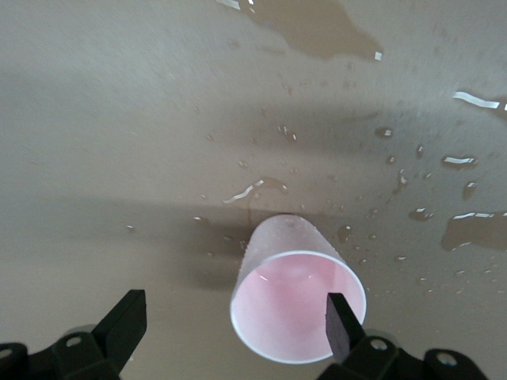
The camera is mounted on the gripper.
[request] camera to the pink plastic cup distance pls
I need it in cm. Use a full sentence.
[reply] From the viewpoint of this photo, the pink plastic cup is 25.6 cm away.
